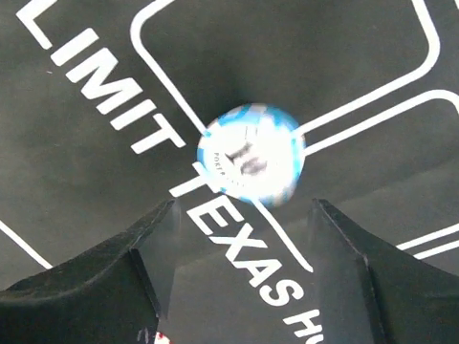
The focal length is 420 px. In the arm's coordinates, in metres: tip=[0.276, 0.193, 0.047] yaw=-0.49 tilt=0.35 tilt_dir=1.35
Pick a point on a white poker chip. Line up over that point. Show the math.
White poker chip: pixel (252, 143)
Spot straight below the gripper: (245, 199)
Error right in the picture ≈ 0.003 m
Error up in the picture ≈ 0.022 m
Picture right, in the arm's axes = (cos(yaw), sin(yaw)) = (cos(-0.49), sin(-0.49)) = (0.882, -0.471)
Picture up, in the arm's axes = (-sin(yaw), cos(yaw)) = (0.471, 0.882)
Move = error right × picture right + error up × picture up = 0.003 × (0.882, -0.471) + 0.022 × (0.471, 0.882) = (0.013, 0.018) m
Target = tip + move = (0.276, 0.193) + (0.013, 0.018) = (0.289, 0.211) m
Length of the move = √(0.013² + 0.018²) = 0.022 m
Lined up already (within 0.02 m)? 0.022 ≥ 0.02, so no
